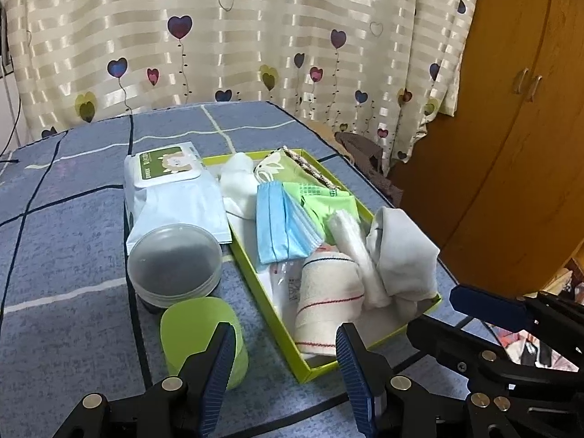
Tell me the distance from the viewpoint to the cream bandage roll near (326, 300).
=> 0.192 meters
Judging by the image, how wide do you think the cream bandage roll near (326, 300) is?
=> 0.048 meters
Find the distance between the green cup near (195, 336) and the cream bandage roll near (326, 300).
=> 0.092 meters
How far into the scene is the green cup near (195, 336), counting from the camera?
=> 0.150 meters
